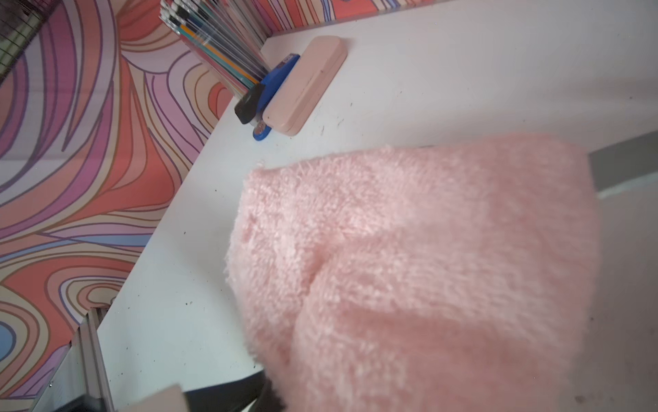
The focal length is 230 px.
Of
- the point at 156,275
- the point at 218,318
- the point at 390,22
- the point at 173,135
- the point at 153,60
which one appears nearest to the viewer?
the point at 218,318

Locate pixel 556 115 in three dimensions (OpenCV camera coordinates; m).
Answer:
(0.210, -0.074, 0.201)

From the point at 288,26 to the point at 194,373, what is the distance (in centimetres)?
65.4

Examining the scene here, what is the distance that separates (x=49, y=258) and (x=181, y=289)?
302 millimetres

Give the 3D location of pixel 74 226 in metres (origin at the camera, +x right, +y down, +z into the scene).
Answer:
(-0.481, 0.037, 0.455)

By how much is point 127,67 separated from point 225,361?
0.523 metres

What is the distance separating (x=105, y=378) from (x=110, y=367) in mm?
16

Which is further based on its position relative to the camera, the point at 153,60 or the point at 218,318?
the point at 153,60

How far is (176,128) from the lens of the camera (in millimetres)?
532

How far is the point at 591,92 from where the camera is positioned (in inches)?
7.70

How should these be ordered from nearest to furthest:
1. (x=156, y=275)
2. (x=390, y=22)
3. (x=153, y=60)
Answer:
(x=390, y=22), (x=156, y=275), (x=153, y=60)

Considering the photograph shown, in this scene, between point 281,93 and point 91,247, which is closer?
point 281,93

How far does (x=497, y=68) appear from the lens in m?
0.244

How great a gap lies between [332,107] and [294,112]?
0.059 meters

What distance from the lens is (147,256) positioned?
1.538ft

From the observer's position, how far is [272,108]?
1.234 ft

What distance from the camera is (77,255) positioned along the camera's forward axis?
0.469 metres

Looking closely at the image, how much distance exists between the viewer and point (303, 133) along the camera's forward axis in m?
0.365

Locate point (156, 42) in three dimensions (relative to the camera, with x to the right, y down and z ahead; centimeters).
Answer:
(-32.5, -30.7, 46.4)

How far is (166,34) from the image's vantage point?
18.57 inches

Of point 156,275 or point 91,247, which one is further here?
point 91,247

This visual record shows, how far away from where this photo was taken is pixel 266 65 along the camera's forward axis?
412mm

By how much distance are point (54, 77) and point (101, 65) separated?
0.230ft
